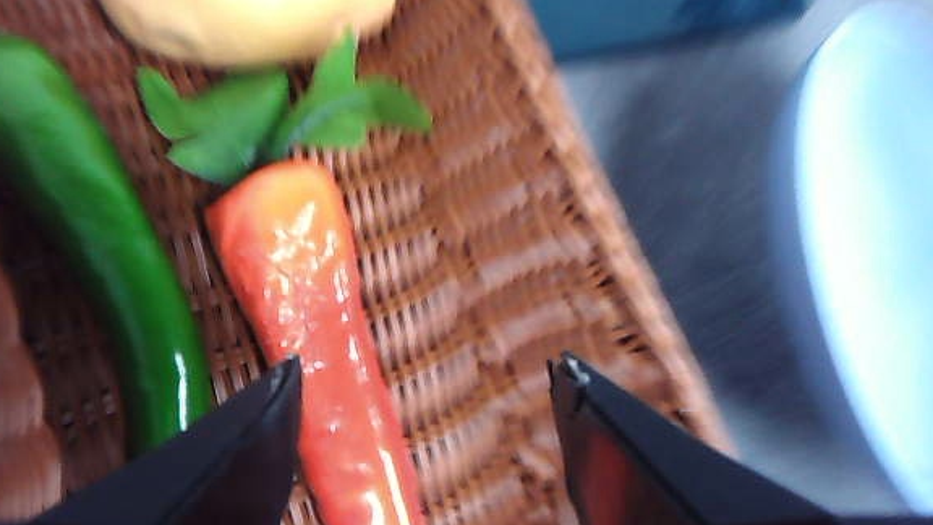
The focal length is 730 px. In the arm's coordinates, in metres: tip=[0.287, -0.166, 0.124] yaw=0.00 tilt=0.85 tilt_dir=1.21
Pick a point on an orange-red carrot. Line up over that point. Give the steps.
Orange-red carrot: pixel (324, 362)
Going straight down, the gripper lands at: (296, 457)
Error right in the image ≈ -0.002 m
Error up in the image ≈ 0.020 m
Image right, in the arm's axes = (cos(yaw), sin(yaw)) = (cos(0.00), sin(0.00)) = (1.000, 0.000)
Image up, in the arm's axes = (-sin(yaw), cos(yaw)) = (0.000, 1.000)
Move = error right × image right + error up × image up = -0.002 × (1.000, 0.000) + 0.020 × (0.000, 1.000) = (-0.002, 0.020) m
New position = tip + move = (0.287, -0.166) + (-0.002, 0.020) = (0.285, -0.146) m
Length of the move = √((-0.002)² + 0.020²) = 0.02010 m
Lined up already (within 0.02 m)? 0.02010 ≥ 0.02, so no
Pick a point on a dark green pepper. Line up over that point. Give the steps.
Dark green pepper: pixel (70, 222)
Going straight down, the gripper lands at: (296, 457)
Error right in the image ≈ -0.071 m
Error up in the image ≈ 0.051 m
Image right, in the arm's axes = (cos(yaw), sin(yaw)) = (cos(0.00), sin(0.00)) = (1.000, 0.000)
Image up, in the arm's axes = (-sin(yaw), cos(yaw)) = (0.000, 1.000)
Move = error right × image right + error up × image up = -0.071 × (1.000, 0.000) + 0.051 × (0.000, 1.000) = (-0.071, 0.051) m
New position = tip + move = (0.287, -0.166) + (-0.071, 0.051) = (0.216, -0.115) m
Length of the move = √((-0.071)² + 0.051²) = 0.087 m
Lined up already (within 0.02 m)? 0.087 ≥ 0.02, so no
